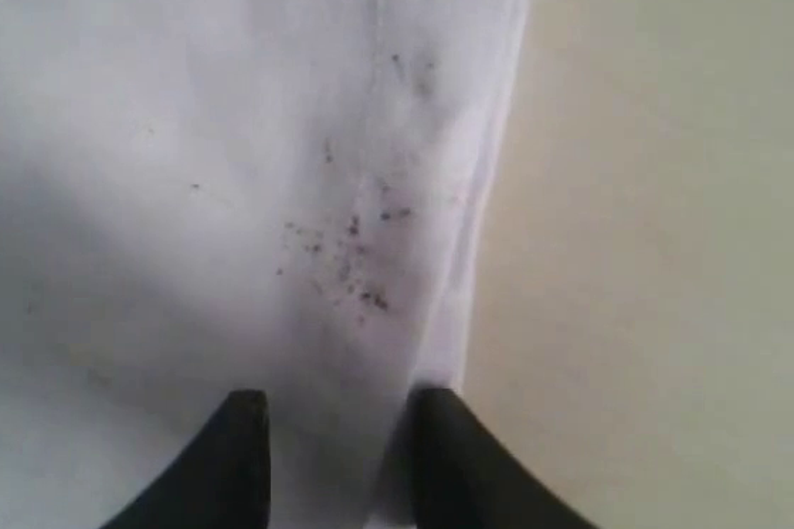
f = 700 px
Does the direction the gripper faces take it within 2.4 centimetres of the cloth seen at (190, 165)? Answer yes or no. No.
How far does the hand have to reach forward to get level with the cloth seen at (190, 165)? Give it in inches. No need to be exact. 1
